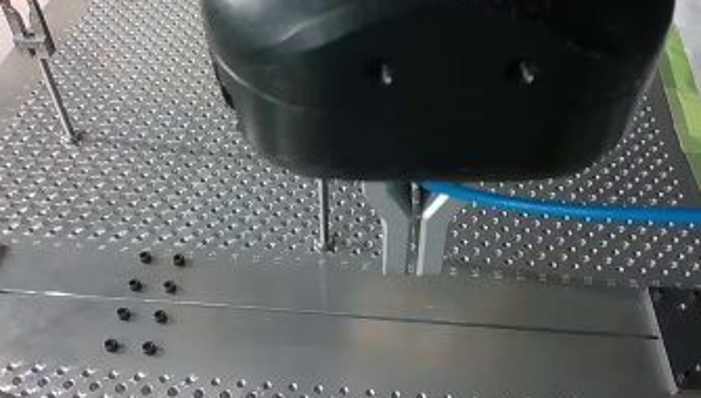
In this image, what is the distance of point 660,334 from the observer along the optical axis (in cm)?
52.5

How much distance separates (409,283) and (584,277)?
160 millimetres

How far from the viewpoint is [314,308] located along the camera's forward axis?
1.779ft

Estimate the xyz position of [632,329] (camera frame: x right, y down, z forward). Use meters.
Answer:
(0.238, 0.110, 0.531)

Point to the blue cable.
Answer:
[593,208]

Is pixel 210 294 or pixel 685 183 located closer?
pixel 210 294

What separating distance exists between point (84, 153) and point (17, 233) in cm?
11.3

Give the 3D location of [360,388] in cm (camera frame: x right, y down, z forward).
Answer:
(0.8, 14.8, 49.1)

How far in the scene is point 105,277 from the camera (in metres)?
0.56

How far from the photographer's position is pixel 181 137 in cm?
69.2

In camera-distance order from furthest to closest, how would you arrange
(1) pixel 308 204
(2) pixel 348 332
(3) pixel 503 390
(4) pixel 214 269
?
(1) pixel 308 204, (4) pixel 214 269, (2) pixel 348 332, (3) pixel 503 390

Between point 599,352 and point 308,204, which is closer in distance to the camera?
point 599,352

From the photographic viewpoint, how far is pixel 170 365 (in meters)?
0.50

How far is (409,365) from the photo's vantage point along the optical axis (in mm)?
506

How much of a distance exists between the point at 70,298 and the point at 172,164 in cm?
17.6

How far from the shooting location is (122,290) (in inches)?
21.78

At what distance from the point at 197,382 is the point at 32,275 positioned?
0.620ft

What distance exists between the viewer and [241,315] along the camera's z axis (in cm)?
53.7
